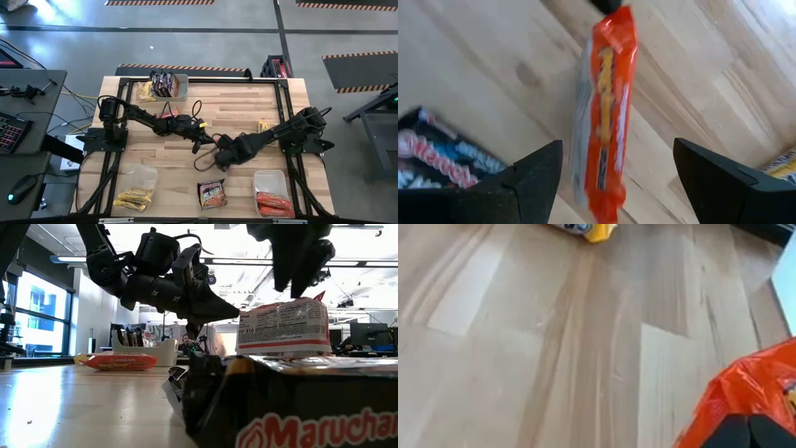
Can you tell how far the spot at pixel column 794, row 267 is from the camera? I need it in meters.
0.383 m
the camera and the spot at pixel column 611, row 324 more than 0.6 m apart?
no
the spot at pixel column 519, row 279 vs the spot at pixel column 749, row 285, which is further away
the spot at pixel column 749, row 285
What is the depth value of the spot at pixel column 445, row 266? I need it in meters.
0.280 m
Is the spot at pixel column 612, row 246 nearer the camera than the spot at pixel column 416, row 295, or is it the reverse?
the spot at pixel column 416, row 295
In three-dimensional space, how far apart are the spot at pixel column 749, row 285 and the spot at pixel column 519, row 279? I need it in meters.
0.196 m
